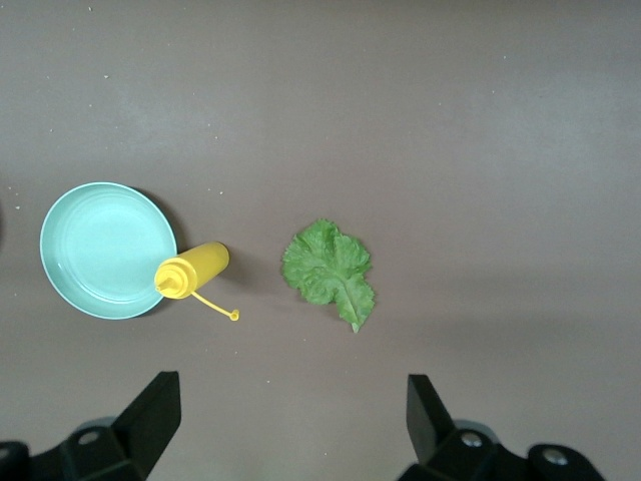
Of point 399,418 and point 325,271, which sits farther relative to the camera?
point 399,418

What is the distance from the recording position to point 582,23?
50.3 cm

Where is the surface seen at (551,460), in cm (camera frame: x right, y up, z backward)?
(5.6, -5.3, -9.4)

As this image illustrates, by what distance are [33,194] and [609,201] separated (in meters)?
0.825

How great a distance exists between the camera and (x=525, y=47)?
1.671 ft

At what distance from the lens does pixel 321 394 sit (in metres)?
0.595

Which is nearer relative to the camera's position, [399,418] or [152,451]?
[152,451]

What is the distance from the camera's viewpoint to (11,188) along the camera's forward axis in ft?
1.853

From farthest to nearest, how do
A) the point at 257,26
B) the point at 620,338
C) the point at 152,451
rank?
the point at 620,338 → the point at 257,26 → the point at 152,451

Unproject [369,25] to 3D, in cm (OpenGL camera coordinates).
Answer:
(6.1, 28.8, -51.2)

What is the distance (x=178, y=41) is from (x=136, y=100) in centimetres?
10.0

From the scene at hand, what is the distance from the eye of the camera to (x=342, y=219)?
55.3cm

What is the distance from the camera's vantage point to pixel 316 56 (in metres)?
0.520

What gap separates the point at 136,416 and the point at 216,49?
523 millimetres

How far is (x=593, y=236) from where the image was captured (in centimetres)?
54.2

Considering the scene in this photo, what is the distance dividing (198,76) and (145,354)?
419mm

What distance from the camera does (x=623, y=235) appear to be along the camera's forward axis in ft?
1.772
